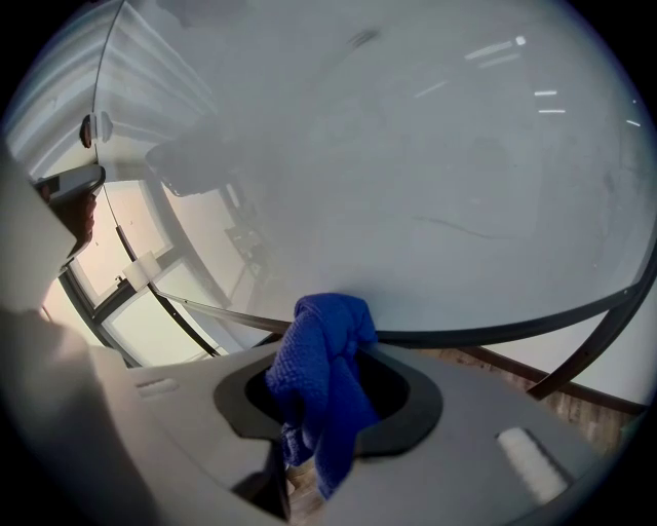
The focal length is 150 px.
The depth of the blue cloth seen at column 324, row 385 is 58 mm.
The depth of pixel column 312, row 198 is 83 mm.
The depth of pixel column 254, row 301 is 150 mm.
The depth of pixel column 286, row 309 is 135 mm.
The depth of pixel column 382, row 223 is 75 mm.
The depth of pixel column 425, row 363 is 66 mm.
